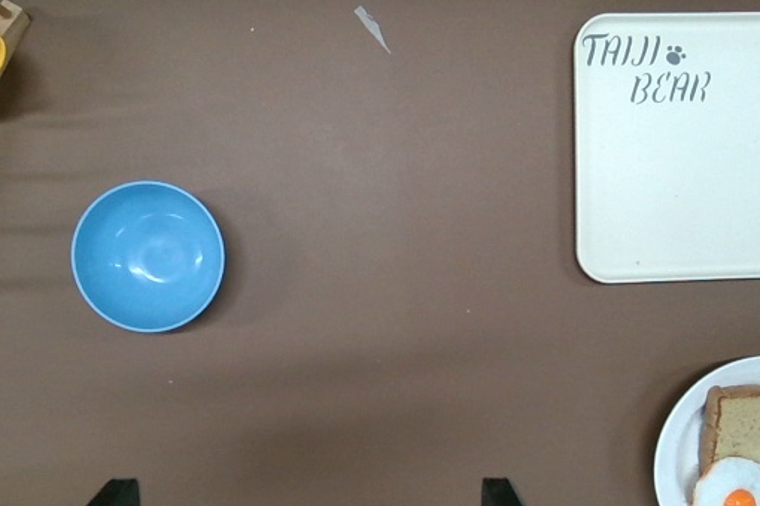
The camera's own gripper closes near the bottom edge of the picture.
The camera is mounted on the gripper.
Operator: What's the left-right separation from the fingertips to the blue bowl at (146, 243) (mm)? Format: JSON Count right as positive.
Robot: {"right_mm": -181}
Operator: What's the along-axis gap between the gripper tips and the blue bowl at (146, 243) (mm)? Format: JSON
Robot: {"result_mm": 387}
